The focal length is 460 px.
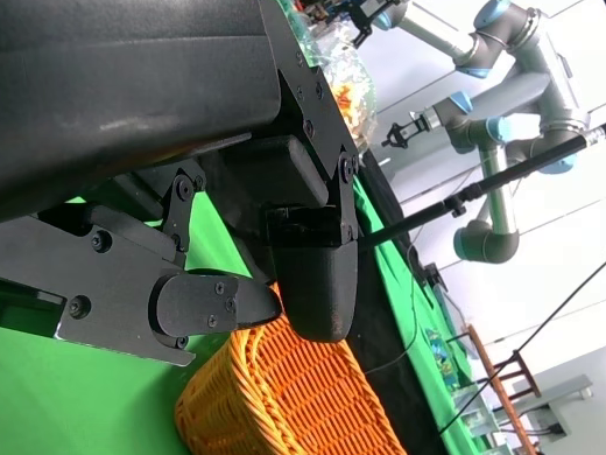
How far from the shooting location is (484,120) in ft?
4.056

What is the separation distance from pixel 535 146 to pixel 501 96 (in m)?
0.191

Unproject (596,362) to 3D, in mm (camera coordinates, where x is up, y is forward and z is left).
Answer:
(-413, 1386, -899)

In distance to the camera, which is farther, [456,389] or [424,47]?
[424,47]

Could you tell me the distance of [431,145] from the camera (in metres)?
1.443

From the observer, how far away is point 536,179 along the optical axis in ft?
5.418

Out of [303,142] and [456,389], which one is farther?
[456,389]

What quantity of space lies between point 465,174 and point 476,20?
50.1 cm

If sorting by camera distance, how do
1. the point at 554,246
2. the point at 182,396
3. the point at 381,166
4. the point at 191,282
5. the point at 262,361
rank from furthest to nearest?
the point at 554,246, the point at 381,166, the point at 262,361, the point at 182,396, the point at 191,282

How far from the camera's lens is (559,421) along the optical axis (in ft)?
4.081

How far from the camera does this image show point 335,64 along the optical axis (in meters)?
0.832

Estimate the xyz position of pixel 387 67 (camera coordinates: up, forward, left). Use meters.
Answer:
(0.554, 1.606, -0.291)

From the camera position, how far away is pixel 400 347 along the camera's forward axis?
84.7 cm

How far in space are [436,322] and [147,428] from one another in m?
0.945

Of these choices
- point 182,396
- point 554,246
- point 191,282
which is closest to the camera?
point 191,282

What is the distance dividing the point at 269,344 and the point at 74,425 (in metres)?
0.216

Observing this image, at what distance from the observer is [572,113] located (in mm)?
1399

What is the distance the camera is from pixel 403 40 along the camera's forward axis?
157.9 centimetres

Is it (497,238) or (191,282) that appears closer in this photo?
(191,282)

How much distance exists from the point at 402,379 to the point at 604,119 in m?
1.307

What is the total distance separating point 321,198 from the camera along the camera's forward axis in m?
0.139

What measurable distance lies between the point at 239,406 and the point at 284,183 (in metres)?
0.184

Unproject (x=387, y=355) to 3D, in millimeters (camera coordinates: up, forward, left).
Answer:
(-241, 853, -159)
